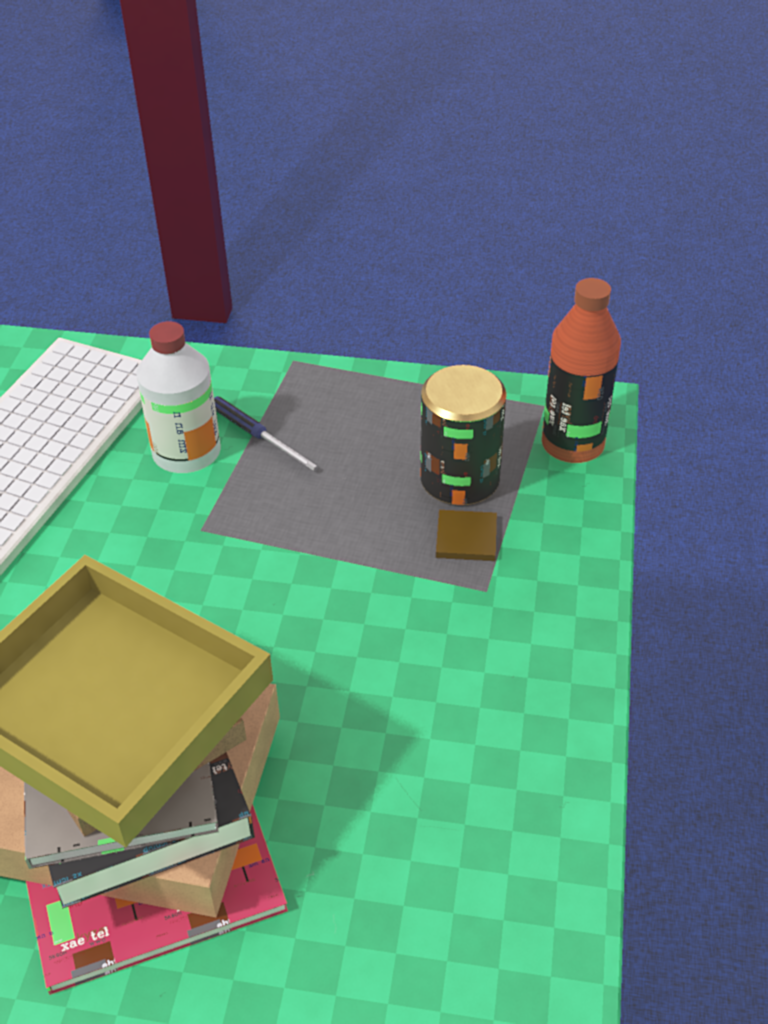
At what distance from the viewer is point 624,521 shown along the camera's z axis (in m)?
1.125

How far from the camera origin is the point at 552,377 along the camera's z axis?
1.129 metres

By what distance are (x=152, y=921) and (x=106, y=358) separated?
24.24 inches

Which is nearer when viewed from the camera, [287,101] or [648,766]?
[648,766]

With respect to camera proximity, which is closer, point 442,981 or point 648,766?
point 442,981

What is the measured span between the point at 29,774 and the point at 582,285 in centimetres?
60.7

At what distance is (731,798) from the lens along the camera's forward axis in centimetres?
186.2

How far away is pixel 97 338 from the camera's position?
1.320 metres

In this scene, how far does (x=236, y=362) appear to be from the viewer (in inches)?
50.75

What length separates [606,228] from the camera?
292.3cm

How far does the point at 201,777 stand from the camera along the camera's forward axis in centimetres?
83.1

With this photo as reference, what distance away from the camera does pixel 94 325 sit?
268.5 centimetres

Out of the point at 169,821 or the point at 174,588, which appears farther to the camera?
the point at 174,588

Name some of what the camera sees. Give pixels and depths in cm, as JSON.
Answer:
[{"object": "screwdriver", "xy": [255, 428], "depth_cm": 119.8}, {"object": "bottle", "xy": [581, 376], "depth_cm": 110.4}]

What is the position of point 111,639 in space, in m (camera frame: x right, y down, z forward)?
(-0.192, 0.090, 0.879)

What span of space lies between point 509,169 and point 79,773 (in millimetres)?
2573

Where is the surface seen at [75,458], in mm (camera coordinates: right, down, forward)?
(-288, -50, 1166)

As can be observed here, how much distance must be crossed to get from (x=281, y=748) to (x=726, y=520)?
4.873 ft
